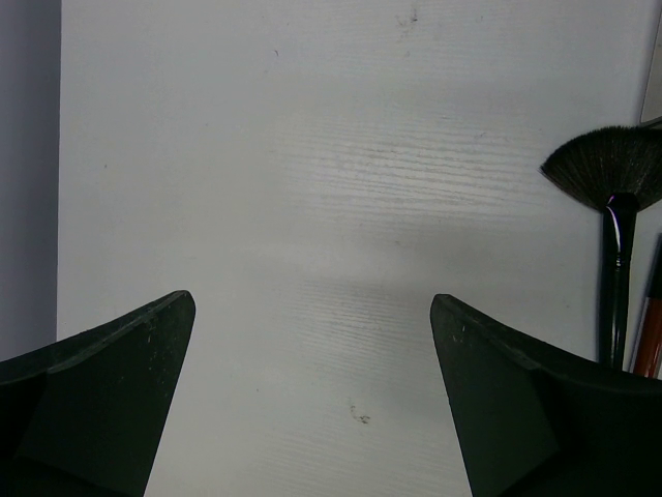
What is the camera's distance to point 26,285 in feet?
1.184

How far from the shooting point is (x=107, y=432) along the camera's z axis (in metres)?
0.093

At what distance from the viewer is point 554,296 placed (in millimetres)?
250

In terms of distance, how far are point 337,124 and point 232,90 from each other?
0.277 feet

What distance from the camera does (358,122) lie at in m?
0.272

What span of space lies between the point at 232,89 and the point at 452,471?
0.313 metres

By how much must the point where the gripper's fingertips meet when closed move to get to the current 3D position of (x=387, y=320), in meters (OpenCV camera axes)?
(0.047, 0.028, 0.131)

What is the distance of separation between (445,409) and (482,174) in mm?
159

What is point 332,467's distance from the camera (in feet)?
0.992

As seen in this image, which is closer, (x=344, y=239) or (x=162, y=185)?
(x=344, y=239)

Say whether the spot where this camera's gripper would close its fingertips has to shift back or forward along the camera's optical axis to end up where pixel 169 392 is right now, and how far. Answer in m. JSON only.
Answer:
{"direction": "back", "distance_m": 0.021}

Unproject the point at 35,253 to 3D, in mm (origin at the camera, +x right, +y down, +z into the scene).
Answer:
(-265, -2, 364)

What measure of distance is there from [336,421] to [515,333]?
0.225 metres

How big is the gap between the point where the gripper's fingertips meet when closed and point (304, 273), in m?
0.144

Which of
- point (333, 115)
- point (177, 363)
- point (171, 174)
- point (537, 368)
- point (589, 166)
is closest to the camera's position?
point (537, 368)

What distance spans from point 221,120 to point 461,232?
189 millimetres

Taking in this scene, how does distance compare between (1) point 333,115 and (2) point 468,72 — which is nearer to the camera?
(2) point 468,72

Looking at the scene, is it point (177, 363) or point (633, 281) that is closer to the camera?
point (177, 363)

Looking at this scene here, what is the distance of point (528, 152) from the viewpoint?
0.246 meters

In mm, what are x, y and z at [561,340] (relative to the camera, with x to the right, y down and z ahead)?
(147, 53, 252)

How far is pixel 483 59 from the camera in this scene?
0.248 m

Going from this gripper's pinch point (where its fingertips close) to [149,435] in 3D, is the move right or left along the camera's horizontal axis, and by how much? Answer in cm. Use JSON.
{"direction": "left", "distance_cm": 4.6}

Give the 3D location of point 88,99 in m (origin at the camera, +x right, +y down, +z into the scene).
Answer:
(-0.196, -0.128, 0.329)

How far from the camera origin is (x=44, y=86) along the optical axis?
34.7 cm

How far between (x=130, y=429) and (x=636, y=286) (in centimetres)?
27.2

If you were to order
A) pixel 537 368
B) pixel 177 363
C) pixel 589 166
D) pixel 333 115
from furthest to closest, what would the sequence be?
pixel 333 115
pixel 589 166
pixel 177 363
pixel 537 368

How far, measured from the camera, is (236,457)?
32.4 cm
